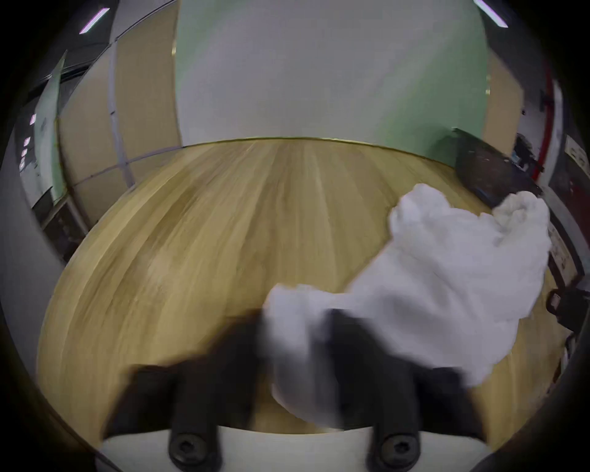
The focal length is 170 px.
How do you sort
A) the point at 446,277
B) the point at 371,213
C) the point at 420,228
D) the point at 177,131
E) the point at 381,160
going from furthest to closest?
the point at 177,131, the point at 381,160, the point at 371,213, the point at 420,228, the point at 446,277

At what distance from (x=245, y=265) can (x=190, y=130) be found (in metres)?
0.584

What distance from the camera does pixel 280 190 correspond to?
24.2 centimetres

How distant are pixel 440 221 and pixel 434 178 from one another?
298mm

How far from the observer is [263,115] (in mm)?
438

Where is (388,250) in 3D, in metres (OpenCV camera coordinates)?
(0.086, 0.013, 0.146)

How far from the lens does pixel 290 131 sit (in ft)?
1.552

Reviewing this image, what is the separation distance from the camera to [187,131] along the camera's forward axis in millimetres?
455

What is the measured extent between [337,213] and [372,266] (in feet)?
0.294

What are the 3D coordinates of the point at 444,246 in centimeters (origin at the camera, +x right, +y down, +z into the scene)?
(14.3, 1.0, 12.8)

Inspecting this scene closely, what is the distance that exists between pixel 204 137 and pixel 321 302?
0.618 metres

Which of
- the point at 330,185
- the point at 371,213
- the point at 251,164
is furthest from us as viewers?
the point at 251,164

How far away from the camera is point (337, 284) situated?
0.456 ft

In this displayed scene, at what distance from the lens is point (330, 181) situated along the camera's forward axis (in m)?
0.269

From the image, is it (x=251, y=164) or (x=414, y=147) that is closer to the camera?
(x=251, y=164)

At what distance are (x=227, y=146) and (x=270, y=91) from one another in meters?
0.207

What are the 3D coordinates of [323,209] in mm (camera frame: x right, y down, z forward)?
(35, -34, 214)

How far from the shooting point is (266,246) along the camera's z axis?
0.168 metres

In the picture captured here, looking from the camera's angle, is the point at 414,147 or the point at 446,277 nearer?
the point at 446,277

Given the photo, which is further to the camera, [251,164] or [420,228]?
[251,164]

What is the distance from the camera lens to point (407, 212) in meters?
0.171

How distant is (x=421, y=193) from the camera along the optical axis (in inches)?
7.03

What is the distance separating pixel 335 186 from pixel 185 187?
0.251 meters
